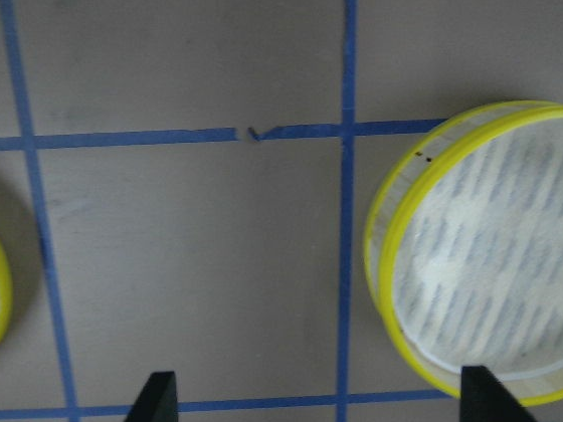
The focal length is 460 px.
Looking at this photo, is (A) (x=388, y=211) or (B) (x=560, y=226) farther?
(B) (x=560, y=226)

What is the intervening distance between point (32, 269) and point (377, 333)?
291 millimetres

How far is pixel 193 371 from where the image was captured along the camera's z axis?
408 millimetres

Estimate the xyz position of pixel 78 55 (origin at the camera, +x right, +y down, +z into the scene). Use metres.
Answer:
(-0.145, -0.111, 0.331)

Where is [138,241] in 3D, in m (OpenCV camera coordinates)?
(-0.114, 0.024, 0.372)

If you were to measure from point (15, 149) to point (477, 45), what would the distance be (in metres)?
0.350

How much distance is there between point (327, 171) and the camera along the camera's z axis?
35.9 cm

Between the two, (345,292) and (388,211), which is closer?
(388,211)

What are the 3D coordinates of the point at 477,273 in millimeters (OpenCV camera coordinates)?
(154, 49, 365)

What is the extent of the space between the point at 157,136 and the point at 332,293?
0.189 m

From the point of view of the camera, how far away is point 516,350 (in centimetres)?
38.8

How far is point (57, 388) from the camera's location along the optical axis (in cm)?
40.9

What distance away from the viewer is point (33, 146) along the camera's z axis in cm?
34.9

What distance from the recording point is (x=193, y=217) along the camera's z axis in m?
0.367

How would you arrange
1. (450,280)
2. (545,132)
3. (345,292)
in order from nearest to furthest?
(545,132) < (450,280) < (345,292)

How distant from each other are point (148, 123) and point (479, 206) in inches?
10.05

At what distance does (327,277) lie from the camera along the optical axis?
0.385 meters

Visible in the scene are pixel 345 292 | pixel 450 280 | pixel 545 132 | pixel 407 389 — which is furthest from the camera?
pixel 407 389

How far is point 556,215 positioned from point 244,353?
0.914ft

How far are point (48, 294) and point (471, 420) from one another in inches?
13.75

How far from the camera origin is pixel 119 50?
13.01 inches

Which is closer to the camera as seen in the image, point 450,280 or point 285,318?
point 450,280

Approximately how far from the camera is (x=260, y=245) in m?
0.375
